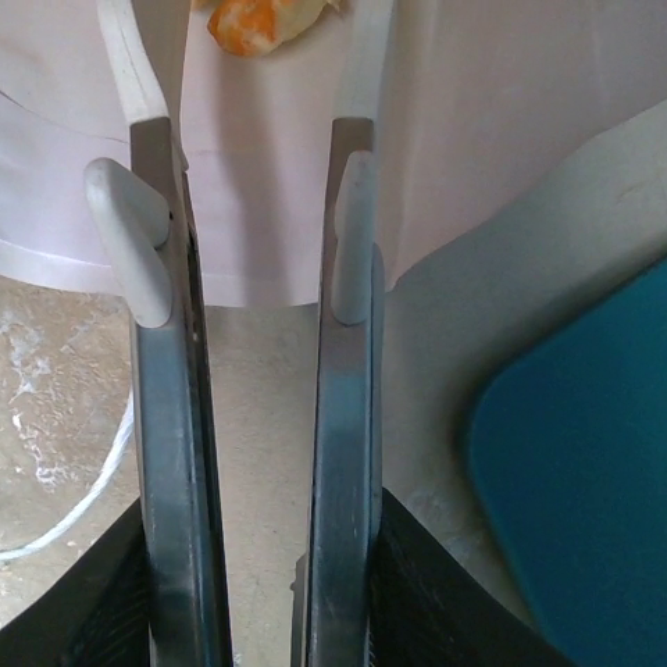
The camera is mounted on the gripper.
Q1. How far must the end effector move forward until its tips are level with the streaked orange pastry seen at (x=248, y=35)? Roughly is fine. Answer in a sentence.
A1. In the pointing direction, the distance still to close between the jaws and the streaked orange pastry seen at (x=248, y=35) is 15 centimetres.

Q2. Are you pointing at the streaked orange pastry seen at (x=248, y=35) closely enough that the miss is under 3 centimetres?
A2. No

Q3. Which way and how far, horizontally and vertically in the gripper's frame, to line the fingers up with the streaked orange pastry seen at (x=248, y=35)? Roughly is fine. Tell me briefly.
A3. It's 1 centimetre to the left and 8 centimetres up.

